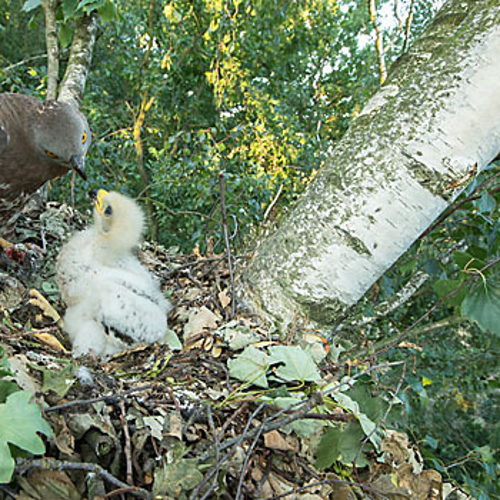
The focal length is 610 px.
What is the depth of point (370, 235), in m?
0.780
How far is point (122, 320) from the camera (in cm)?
91.3
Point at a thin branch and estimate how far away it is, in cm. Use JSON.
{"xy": [227, 247], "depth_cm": 87.6}
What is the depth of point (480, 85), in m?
0.742
